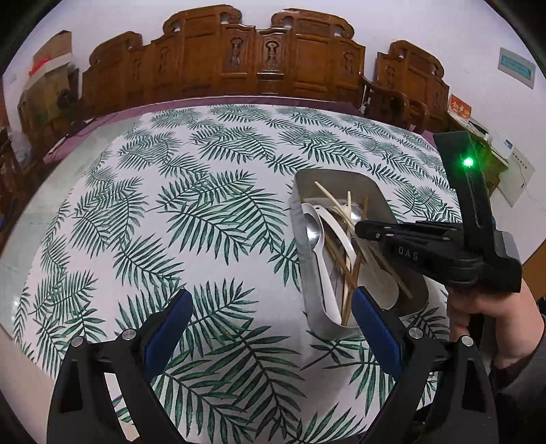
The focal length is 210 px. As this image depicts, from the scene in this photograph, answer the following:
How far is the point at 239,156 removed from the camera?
0.385 meters

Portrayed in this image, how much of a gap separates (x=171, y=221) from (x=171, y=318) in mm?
212

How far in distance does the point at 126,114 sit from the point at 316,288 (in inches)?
57.61

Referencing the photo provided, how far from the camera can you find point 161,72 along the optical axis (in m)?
0.932

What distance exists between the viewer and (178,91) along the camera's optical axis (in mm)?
1035

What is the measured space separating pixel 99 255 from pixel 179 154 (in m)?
0.259

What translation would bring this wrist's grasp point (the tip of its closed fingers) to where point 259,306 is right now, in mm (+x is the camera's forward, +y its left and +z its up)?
(77, 13, -41)

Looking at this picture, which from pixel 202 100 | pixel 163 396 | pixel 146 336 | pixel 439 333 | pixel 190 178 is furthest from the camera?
pixel 202 100

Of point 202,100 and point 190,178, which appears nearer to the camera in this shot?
point 190,178

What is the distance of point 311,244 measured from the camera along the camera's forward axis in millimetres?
249

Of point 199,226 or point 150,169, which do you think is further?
point 150,169

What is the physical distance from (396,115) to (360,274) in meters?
0.900

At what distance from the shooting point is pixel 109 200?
0.957ft

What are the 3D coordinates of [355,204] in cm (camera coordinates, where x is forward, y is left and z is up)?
(31.2, -13.1, 4.4)

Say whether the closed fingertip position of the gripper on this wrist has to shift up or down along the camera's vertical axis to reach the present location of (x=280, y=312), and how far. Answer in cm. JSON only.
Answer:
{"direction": "down", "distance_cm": 4.7}

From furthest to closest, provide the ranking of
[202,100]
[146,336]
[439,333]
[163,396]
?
[202,100] > [439,333] > [163,396] > [146,336]

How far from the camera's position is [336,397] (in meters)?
0.148

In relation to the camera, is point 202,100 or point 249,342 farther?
point 202,100

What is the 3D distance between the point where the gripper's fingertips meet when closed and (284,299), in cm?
9.3

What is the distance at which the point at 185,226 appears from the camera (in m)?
0.267

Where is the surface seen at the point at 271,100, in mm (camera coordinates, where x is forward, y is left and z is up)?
(1014, 7, 740)

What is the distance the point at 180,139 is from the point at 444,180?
712mm

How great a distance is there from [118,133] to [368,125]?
82.7 cm

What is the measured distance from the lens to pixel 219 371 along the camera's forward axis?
0.527 ft

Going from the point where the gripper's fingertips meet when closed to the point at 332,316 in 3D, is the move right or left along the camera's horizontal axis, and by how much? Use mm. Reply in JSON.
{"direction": "right", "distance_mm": 61}

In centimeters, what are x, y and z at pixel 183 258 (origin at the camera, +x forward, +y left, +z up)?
(23.7, 10.8, -3.1)

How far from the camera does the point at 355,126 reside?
565mm
